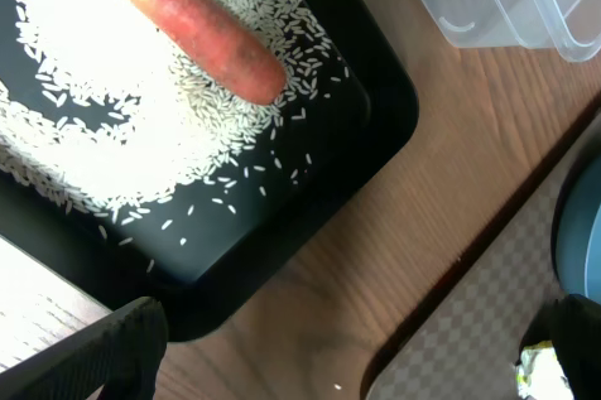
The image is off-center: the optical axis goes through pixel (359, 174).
Could you work out the 3D offset from the gripper's fingertips to the carrot? Three numbers please, in inches, along the camera axes: x right, y down, z forward. -> (-2.4, -3.5, 3.8)
